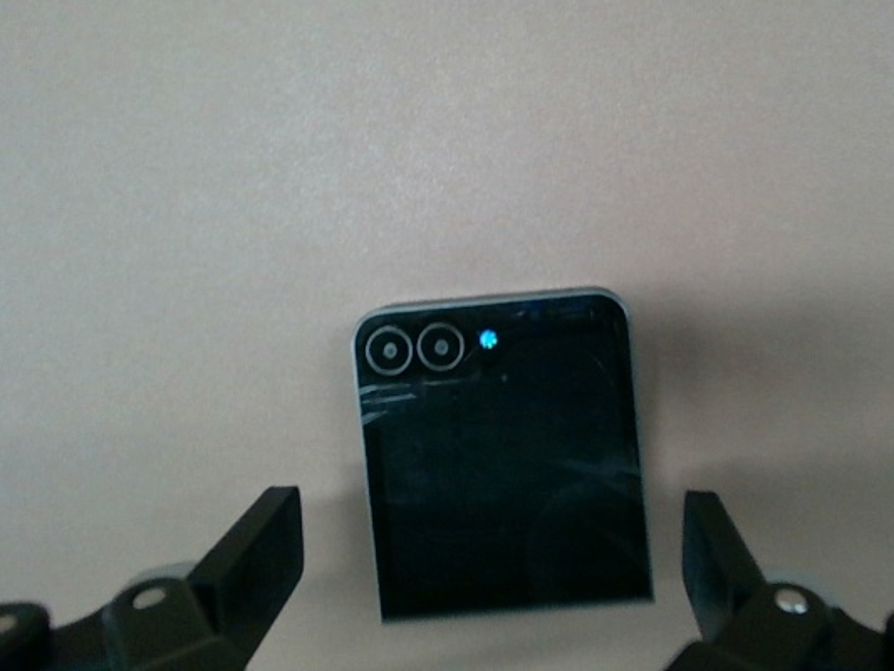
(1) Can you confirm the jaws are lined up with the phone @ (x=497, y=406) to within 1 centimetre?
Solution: No
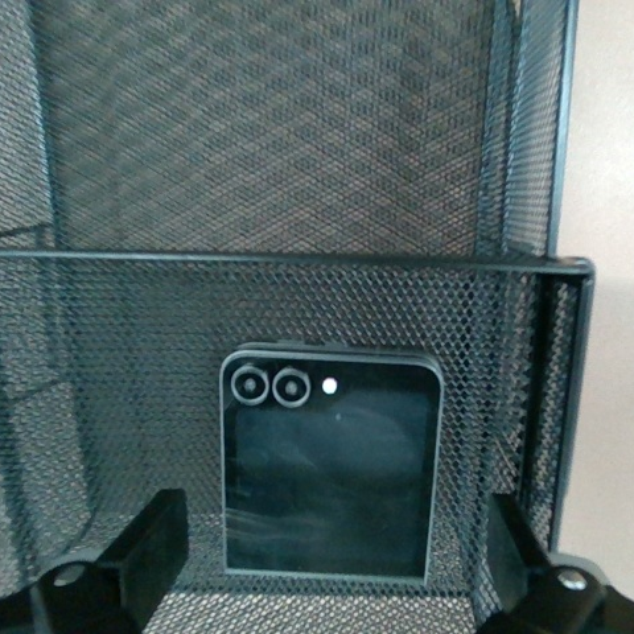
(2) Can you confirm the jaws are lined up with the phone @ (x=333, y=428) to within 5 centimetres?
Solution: Yes
